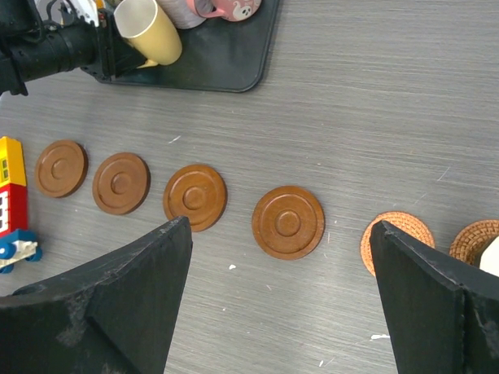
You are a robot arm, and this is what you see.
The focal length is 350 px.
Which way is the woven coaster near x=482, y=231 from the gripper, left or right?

right

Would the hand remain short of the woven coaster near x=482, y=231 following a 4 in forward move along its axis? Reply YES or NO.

YES

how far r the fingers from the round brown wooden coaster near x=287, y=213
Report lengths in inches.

roughly 14.9 in

